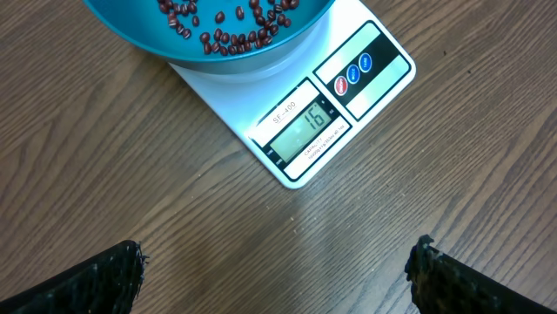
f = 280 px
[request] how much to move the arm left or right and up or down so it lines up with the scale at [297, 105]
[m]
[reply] It needs 0.014 metres to the right and 0.010 metres up.
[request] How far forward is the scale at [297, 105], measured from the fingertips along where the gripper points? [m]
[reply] The scale at [297, 105]: 0.152 metres.
